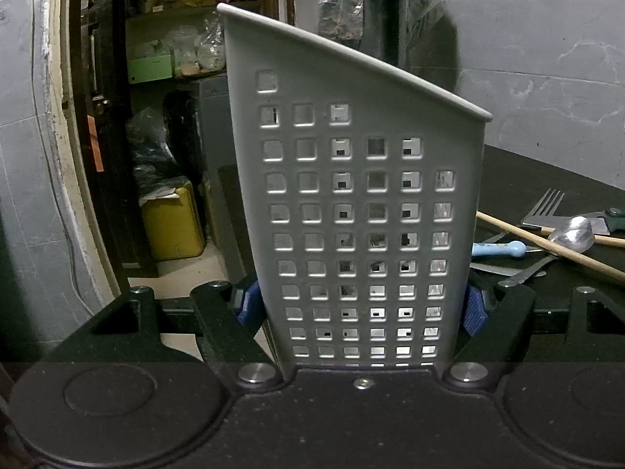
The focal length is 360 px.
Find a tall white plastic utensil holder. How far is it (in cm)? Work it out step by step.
Pixel: (360, 215)
Opposite edges: (241, 188), (479, 188)
Size in the image = 479 - 241 = 238 px
True size ≈ 6.4 cm
Distance from the camera = focal length * true size / size in the image = 360 * 6.4 / 238 = 9.7 cm
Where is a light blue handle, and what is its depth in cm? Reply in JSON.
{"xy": [498, 249], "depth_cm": 28.1}
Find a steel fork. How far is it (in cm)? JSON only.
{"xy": [546, 208], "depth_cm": 36.7}
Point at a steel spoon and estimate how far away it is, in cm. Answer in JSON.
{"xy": [573, 237], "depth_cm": 27.1}
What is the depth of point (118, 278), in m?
0.801
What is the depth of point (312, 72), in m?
0.081
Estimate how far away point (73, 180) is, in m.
0.636
